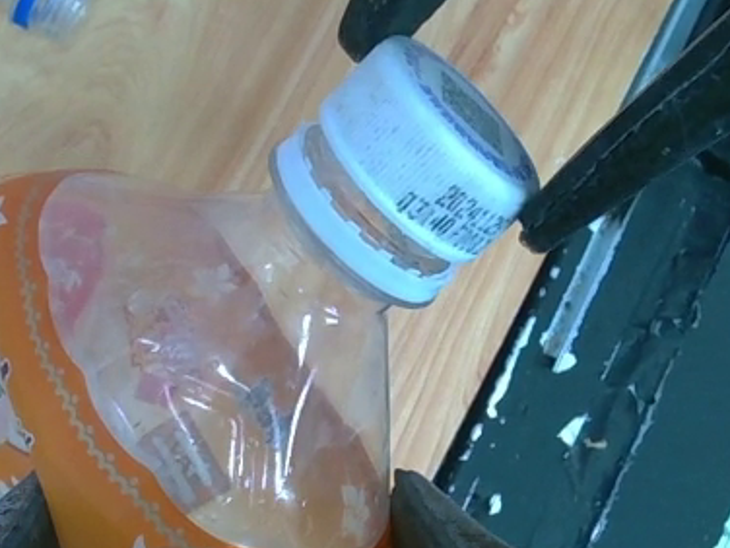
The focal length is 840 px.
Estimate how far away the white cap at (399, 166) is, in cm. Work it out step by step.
Actual span ≈ 2.7 cm
Endpoints: (329, 96), (482, 248)
Span in pixels = √((482 − 329)² + (248 − 96)²) = 216 px
Depth = focal length × actual span ÷ span in pixels = 840 × 2.7 ÷ 216 = 10.5 cm
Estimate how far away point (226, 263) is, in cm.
12.2
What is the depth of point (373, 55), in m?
0.10
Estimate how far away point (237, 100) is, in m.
0.29
